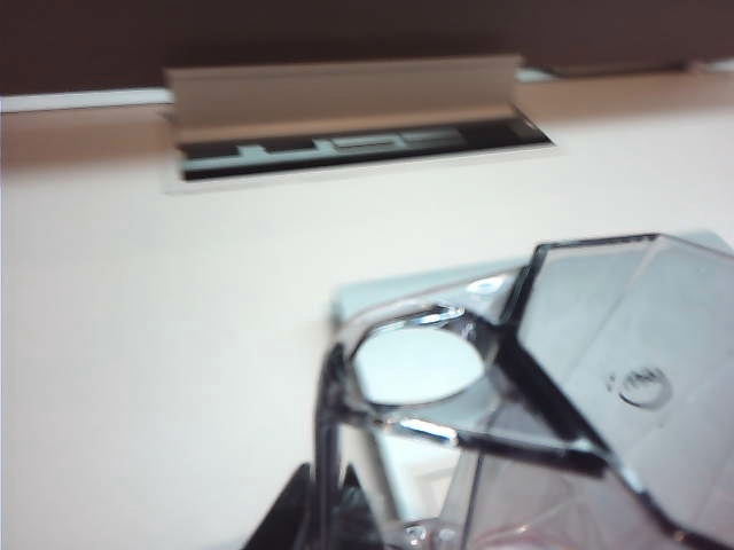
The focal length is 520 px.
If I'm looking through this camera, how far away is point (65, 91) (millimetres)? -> 468 millimetres.
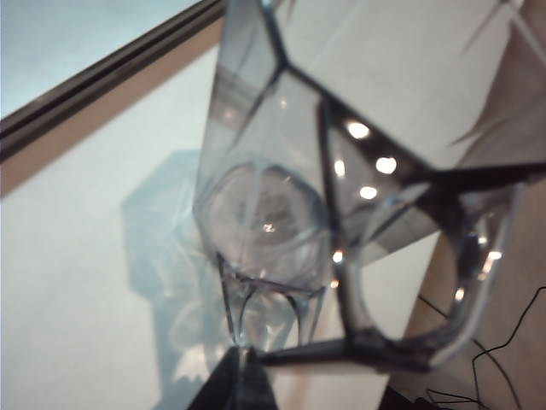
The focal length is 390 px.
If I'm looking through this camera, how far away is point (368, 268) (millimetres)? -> 175 millimetres.
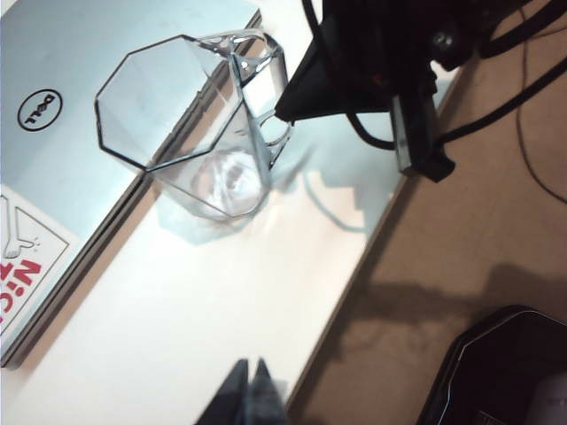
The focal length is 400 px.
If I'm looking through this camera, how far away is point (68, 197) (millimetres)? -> 291 millimetres.
